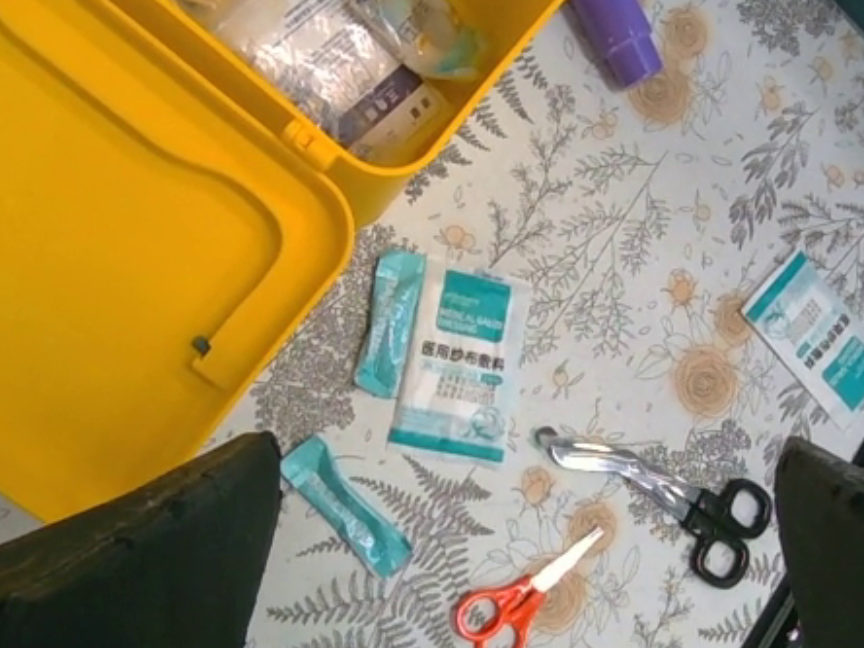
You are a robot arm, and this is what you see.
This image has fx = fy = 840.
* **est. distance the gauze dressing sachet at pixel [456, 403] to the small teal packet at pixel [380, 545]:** 8 cm
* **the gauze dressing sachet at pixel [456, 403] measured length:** 10 cm
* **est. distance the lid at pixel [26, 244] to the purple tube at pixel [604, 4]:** 30 cm
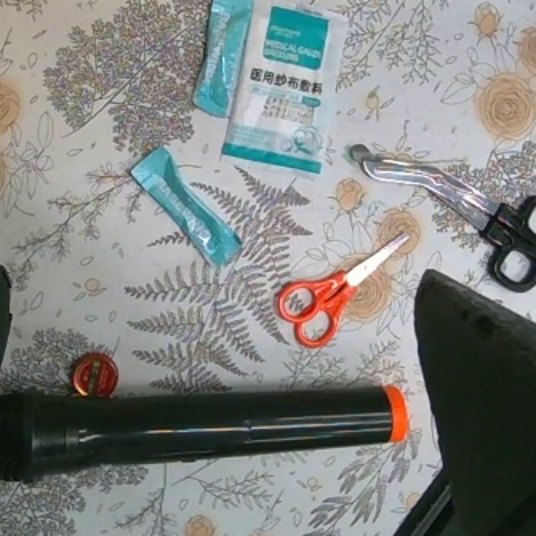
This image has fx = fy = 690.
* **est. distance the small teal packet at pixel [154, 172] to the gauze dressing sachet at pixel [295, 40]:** 11 cm
